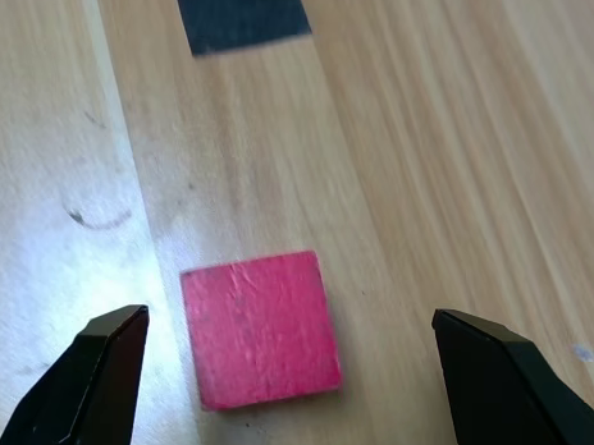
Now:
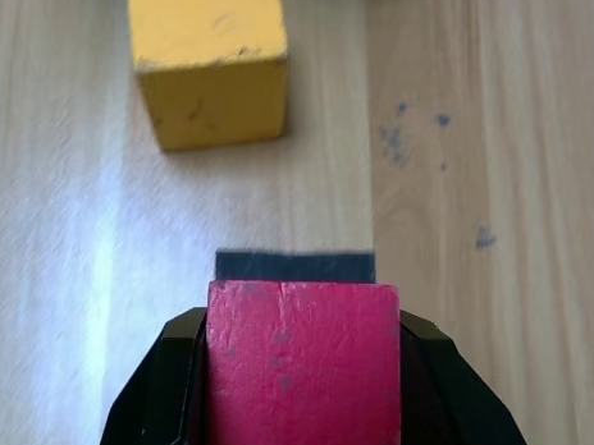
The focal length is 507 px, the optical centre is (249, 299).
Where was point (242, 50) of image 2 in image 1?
out of view
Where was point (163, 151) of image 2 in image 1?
out of view
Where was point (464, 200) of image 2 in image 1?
out of view
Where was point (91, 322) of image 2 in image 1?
[88, 22]
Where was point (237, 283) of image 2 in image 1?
moved
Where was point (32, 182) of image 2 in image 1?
out of view
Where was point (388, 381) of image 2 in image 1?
moved
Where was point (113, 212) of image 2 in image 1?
out of view
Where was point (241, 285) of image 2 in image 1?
moved
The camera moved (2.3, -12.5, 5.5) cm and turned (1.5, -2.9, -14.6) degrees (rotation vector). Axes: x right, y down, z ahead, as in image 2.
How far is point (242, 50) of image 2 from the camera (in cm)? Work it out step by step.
Same point in image 1: out of view, so can't triangulate
Estimated depth ≈ 13.5 cm
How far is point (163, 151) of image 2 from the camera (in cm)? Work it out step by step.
Same point in image 1: out of view, so can't triangulate
Estimated depth ≈ 16.6 cm
